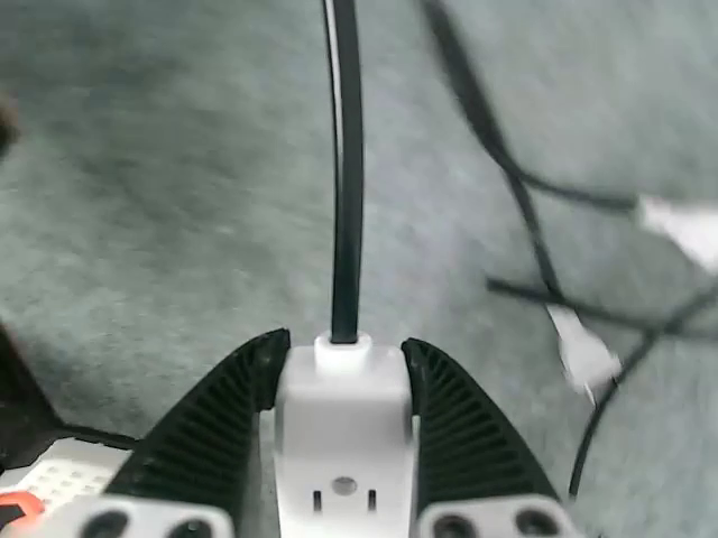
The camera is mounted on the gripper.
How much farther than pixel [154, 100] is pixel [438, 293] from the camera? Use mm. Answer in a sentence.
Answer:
The gap is 36 mm.
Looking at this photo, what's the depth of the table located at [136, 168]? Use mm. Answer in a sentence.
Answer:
Its depth is about 201 mm.
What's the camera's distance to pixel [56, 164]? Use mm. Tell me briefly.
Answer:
199 mm from the camera.
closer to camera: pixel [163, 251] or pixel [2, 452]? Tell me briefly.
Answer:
Closer: pixel [163, 251]
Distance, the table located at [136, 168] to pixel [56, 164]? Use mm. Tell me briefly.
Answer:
Straight line: 31 mm.
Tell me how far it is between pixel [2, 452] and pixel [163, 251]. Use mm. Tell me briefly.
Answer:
Just about 149 mm.
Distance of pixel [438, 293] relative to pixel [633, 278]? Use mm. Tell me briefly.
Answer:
approx 87 mm
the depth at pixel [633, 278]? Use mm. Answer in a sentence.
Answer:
It's about 225 mm away.
